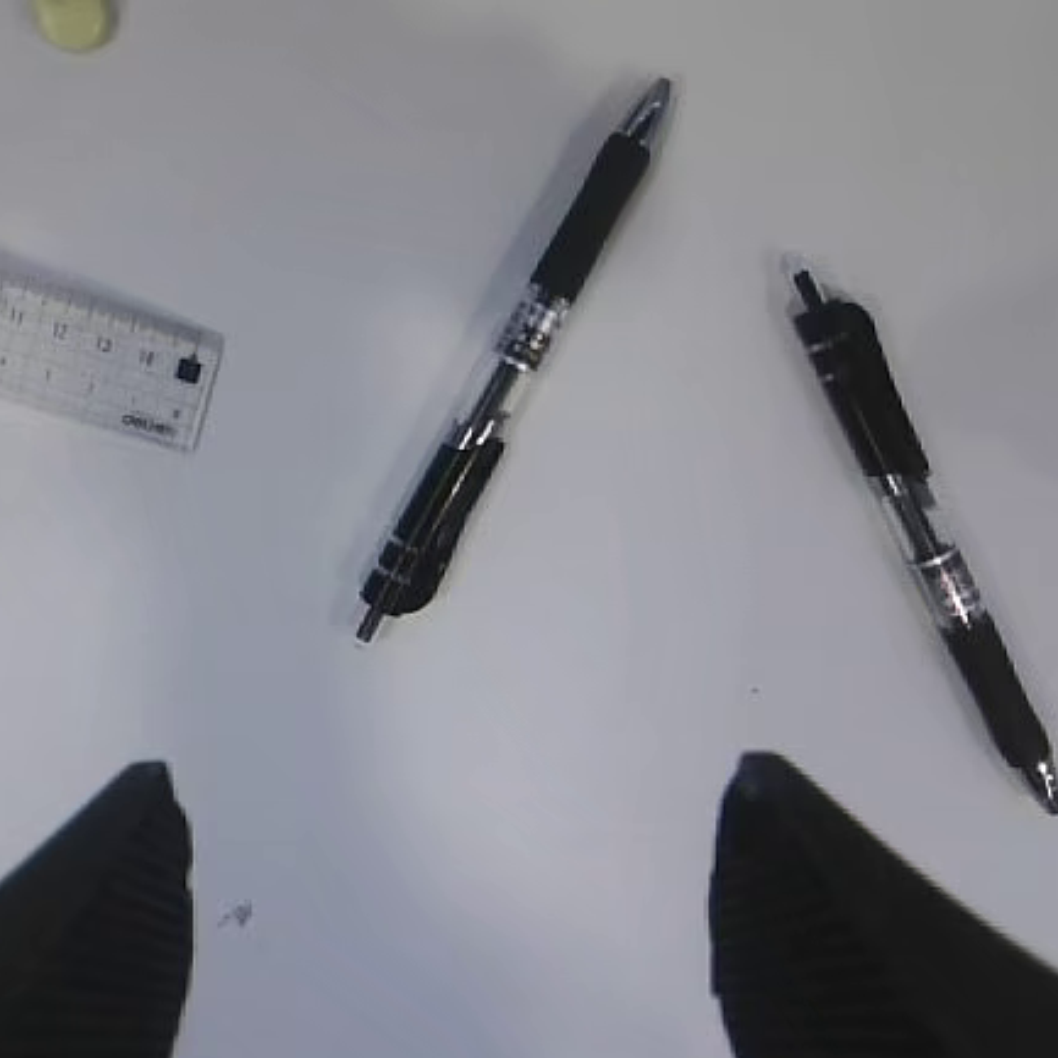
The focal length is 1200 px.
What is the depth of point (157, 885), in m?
0.105
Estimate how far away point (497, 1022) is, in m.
0.309
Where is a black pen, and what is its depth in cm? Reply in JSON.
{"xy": [416, 555], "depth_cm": 28.4}
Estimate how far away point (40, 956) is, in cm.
8.2
